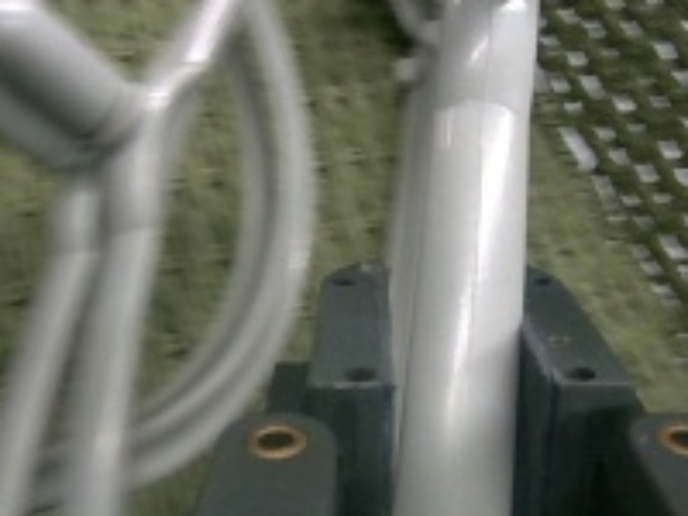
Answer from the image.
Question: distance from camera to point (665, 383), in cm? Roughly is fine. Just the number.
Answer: 24

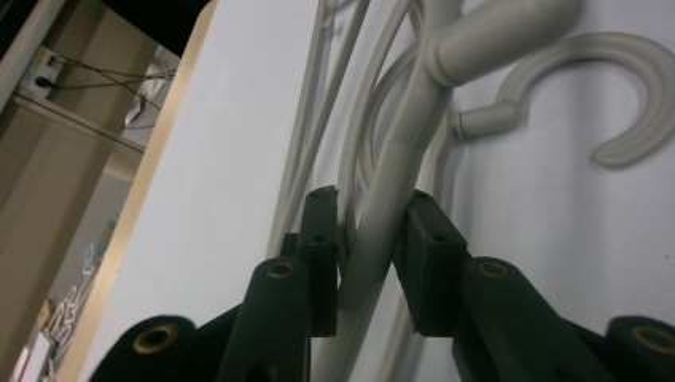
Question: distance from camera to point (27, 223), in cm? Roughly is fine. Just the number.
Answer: 119

